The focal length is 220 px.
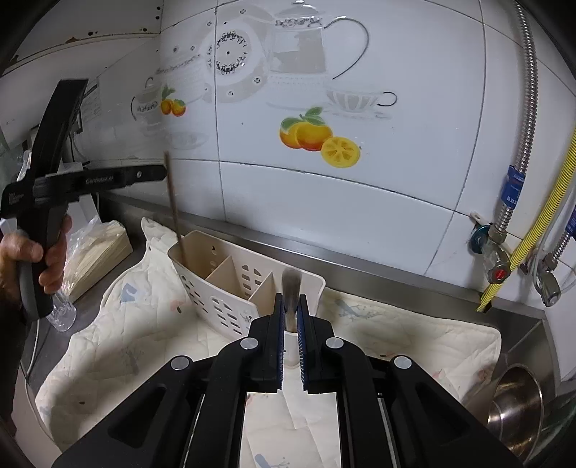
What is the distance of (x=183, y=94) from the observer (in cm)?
26.5

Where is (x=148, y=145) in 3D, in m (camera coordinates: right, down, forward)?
(-0.272, -0.177, 0.347)

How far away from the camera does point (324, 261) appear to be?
11.98 inches

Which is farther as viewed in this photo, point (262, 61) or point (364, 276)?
point (364, 276)

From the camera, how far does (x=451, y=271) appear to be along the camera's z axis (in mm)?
253

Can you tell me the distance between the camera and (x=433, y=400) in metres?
0.040

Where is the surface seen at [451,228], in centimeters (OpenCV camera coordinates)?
(20.7, -1.0, 22.6)

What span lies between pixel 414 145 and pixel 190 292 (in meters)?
0.340

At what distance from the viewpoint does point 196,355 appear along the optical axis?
0.914 ft

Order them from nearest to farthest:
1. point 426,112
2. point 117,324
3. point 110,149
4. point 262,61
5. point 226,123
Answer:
point 426,112 → point 262,61 → point 226,123 → point 117,324 → point 110,149

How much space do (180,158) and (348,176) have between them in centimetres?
27.6

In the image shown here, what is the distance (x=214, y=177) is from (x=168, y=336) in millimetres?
270

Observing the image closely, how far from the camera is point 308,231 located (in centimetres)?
31.9

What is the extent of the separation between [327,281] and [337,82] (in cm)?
26.3

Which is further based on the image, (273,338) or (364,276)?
(364,276)

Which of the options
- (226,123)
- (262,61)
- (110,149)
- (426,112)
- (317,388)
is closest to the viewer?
(317,388)

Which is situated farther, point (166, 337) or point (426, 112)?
point (166, 337)

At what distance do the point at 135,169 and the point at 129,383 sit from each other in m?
0.307

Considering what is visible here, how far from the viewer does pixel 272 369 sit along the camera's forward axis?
0.212ft

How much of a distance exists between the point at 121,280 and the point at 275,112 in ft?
1.394

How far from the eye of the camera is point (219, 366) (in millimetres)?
60

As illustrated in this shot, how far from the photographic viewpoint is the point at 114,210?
49.2cm

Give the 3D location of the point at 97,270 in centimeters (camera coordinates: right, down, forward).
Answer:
(-44.8, 7.9, 37.2)
